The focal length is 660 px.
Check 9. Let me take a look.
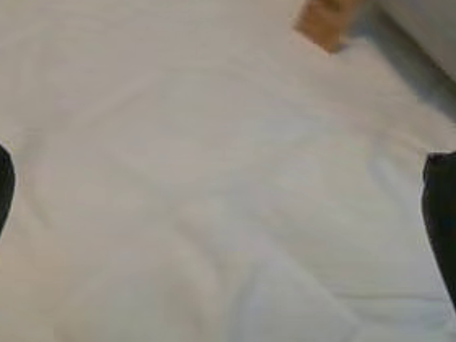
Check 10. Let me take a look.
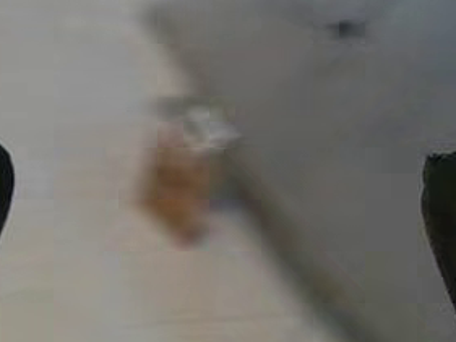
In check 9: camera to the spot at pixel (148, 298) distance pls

Approximately 13.8 in.

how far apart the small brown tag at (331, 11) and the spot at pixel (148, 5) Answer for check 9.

Approximately 6.3 in.

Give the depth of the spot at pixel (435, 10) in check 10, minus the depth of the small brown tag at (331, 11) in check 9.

-9.2 in.

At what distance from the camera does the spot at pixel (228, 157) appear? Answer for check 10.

Approximately 13.0 in.

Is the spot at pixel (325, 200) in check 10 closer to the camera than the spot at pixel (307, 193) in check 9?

Yes.

